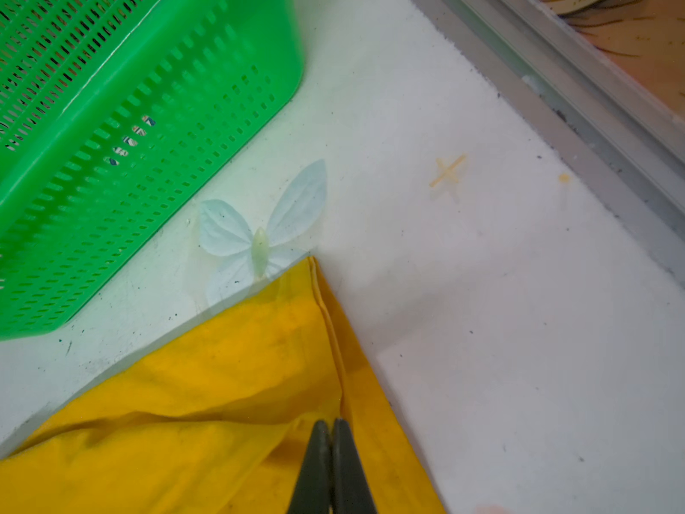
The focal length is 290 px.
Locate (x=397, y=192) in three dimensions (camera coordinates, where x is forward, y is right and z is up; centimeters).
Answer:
(17.1, 3.2, 3.5)

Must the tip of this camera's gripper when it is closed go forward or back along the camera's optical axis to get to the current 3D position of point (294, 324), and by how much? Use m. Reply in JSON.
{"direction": "forward", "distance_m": 0.065}

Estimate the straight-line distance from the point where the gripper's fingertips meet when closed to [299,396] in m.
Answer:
0.064

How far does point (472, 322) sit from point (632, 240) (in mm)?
76

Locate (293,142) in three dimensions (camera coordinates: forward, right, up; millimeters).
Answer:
(203, -35, 74)

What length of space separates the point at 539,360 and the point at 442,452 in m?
0.060

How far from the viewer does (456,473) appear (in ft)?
0.427

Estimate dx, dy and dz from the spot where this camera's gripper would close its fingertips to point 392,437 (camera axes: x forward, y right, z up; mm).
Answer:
(45, 29, -27)

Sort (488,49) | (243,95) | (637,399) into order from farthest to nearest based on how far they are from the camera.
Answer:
(488,49) > (243,95) > (637,399)

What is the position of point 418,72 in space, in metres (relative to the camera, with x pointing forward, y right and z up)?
(0.186, 0.047, 0.107)

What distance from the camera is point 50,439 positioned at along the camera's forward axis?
18.7 cm

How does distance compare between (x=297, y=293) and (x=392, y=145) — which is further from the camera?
(x=392, y=145)

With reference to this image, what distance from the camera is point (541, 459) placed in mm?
123

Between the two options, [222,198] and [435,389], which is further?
[222,198]

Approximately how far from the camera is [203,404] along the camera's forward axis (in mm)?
164

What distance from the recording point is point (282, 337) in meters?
0.159

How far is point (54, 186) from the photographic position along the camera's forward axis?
13.5 cm

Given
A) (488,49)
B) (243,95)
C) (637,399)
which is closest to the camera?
(637,399)

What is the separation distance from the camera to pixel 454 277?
15.1 centimetres

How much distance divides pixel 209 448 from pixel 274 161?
0.562 ft

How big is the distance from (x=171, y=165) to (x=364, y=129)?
0.122 meters

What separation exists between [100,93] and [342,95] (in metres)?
0.135

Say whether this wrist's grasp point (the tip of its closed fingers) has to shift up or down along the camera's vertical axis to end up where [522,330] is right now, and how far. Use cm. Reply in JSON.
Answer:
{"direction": "up", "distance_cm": 2.3}

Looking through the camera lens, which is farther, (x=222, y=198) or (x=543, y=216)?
(x=222, y=198)

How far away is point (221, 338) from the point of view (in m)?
0.166

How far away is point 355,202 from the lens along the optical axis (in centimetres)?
17.8

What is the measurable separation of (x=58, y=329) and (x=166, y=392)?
15.0 cm
